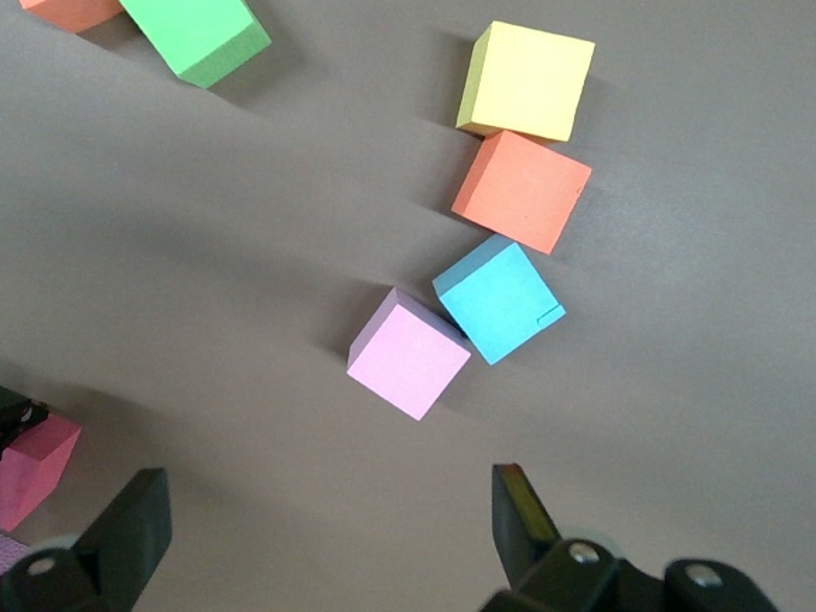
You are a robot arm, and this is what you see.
Is the light blue cube at (498, 298) inside a full-height crop that spans from the image's right edge to the gripper?
yes
Relative to the light blue cube at (498, 298), which way, left or right in the camera view, is the gripper's sideways misalignment?
left
